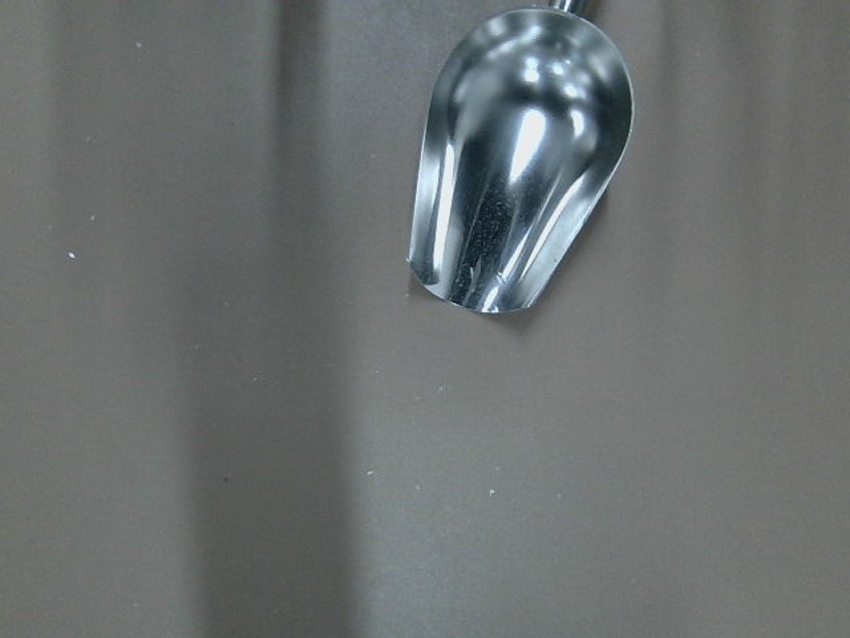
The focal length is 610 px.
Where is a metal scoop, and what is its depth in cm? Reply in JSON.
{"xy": [529, 116], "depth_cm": 30.4}
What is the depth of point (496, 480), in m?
0.33
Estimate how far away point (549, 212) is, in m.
0.31
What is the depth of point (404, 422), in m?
0.33
